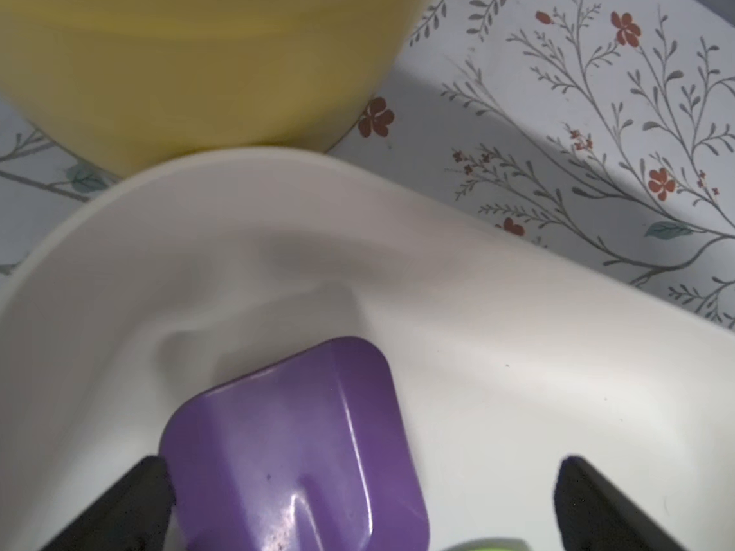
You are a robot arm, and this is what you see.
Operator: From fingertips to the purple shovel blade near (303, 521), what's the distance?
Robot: approximately 5 cm
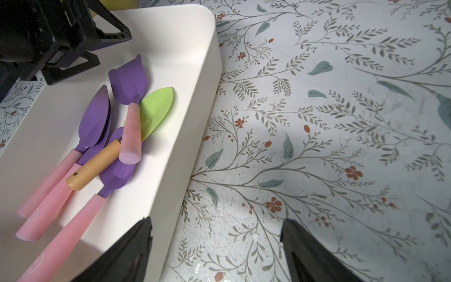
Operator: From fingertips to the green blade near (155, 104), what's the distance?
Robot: approximately 22 cm
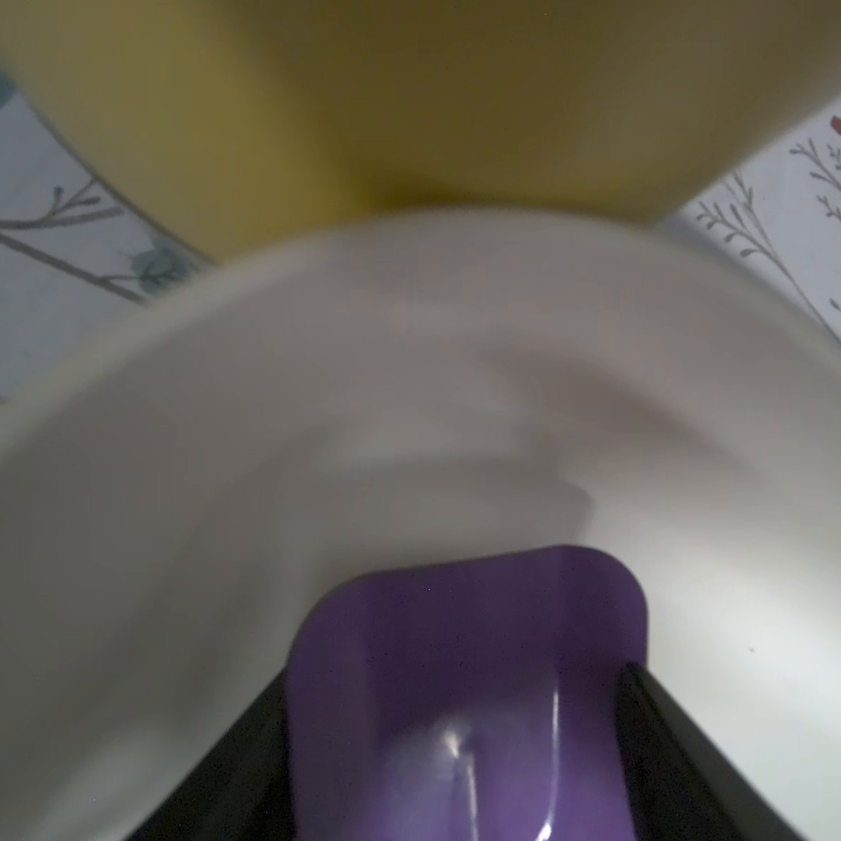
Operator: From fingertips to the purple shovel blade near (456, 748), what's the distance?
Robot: approximately 2 cm
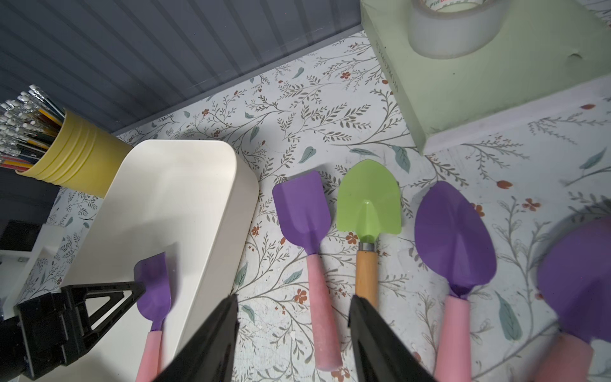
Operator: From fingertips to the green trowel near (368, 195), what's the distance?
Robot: approximately 19 cm
